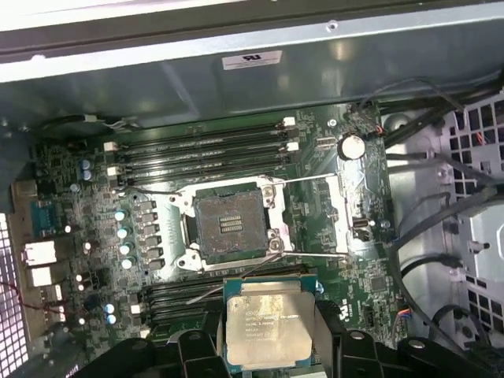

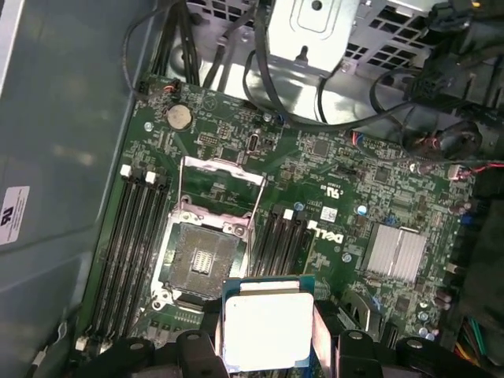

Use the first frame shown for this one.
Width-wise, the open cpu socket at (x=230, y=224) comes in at nine centimetres.
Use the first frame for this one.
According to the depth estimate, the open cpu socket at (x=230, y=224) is twenty-seven centimetres from the camera.
